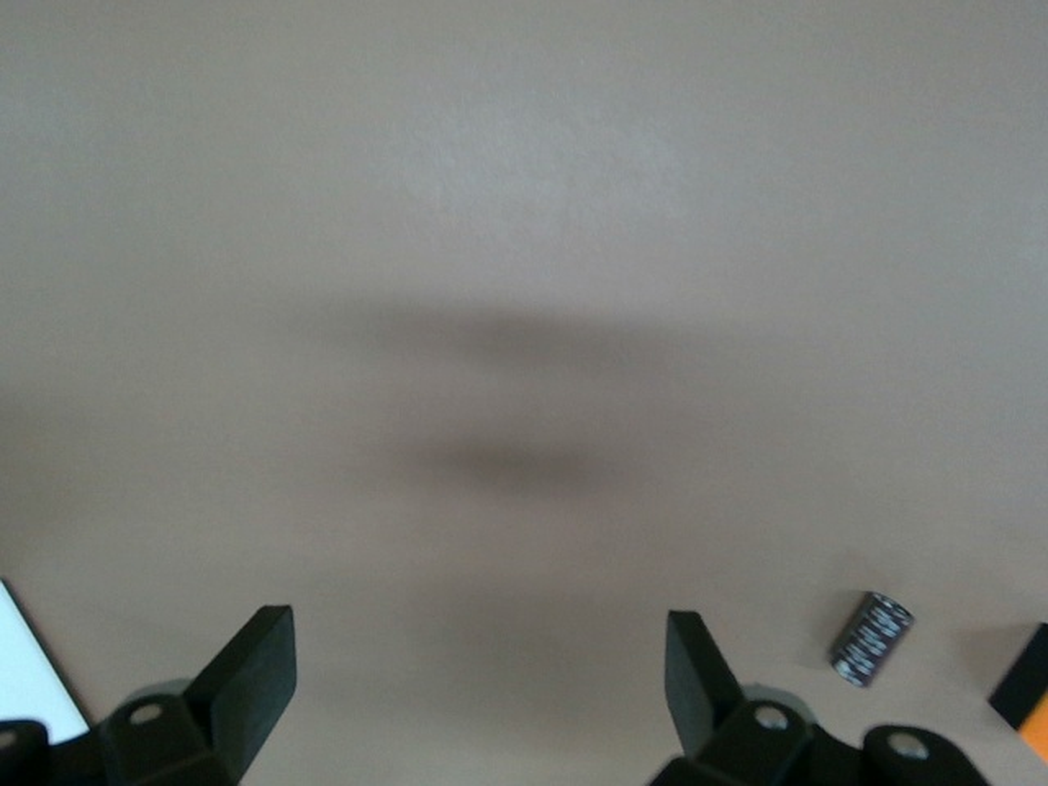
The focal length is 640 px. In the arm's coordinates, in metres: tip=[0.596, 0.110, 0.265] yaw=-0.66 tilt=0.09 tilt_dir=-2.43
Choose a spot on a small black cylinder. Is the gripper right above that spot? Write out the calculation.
Small black cylinder: at (878, 623)
Where the gripper would land: (515, 403)
Gap right in the picture ≈ 0.253 m
Gap up in the picture ≈ -0.155 m
Picture right, in the arm's axes = (cos(yaw), sin(yaw)) = (cos(-0.66), sin(-0.66)) = (0.790, -0.613)
Picture up, in the arm's axes = (-sin(yaw), cos(yaw)) = (0.613, 0.790)
Move = gap right · picture right + gap up · picture up = 0.253 · (0.790, -0.613) + (-0.155) · (0.613, 0.790) = (0.105, -0.278) m
New position = tip + move = (0.596, 0.110) + (0.105, -0.278) = (0.701, -0.168) m
Length of the move = √(0.105² + (-0.278)²) = 0.297 m
Lined up (within 0.02 m)? 0.297 ≥ 0.02, so no
